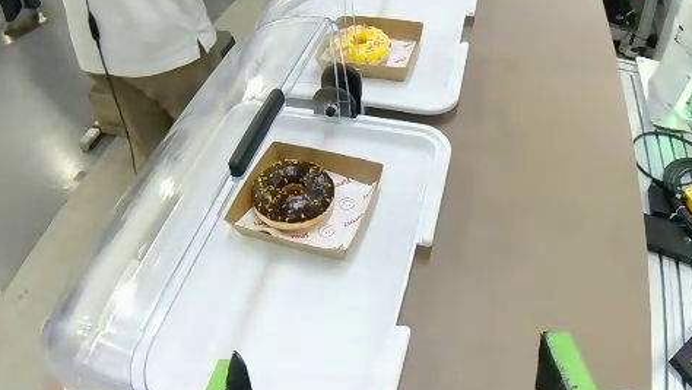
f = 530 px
In the real world, how wide is the chocolate donut at 294,192? (Unit: cm) Just the number. -> 8.8
Which has more distance from the camera: the chocolate donut at 294,192 or the yellow donut at 362,43? -> yellow donut
Estimate the camera's range to the cardboard tray at 362,170. (Unit: cm) Just the number. -> 61.0
